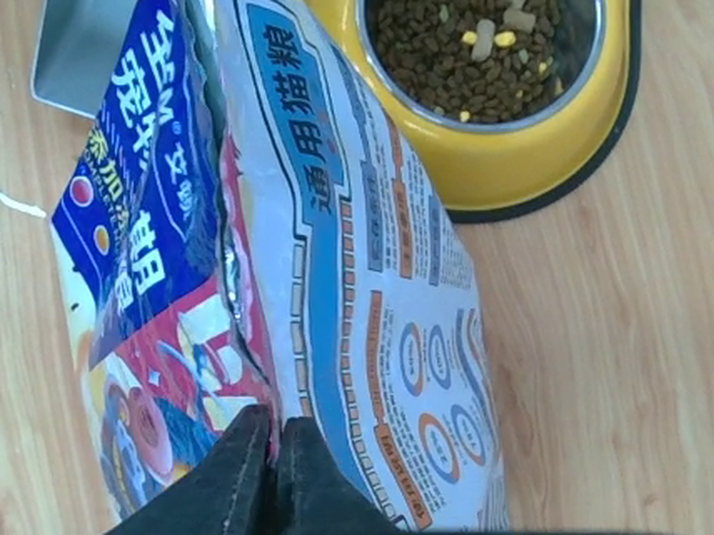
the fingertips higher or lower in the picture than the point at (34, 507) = higher
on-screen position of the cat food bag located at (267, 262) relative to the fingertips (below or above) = above
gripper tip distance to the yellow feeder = 0.303 meters
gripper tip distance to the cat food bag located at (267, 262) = 0.036 meters
